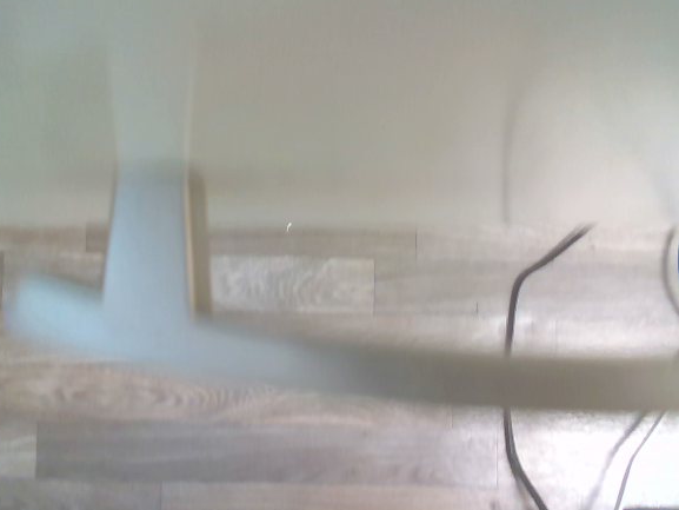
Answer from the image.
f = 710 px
- 3D distance between the spot at (x=599, y=431) and the spot at (x=553, y=308): 15 cm
- the spot at (x=519, y=331) camera range: 84 cm
- dist the spot at (x=254, y=505) to the spot at (x=8, y=412): 31 cm
- the spot at (x=254, y=505) depth (from camera): 84 cm
- camera-to-spot at (x=441, y=509) distance: 83 cm
- sensor-to-spot at (x=553, y=308) distance: 84 cm
- the spot at (x=599, y=431) camera range: 84 cm
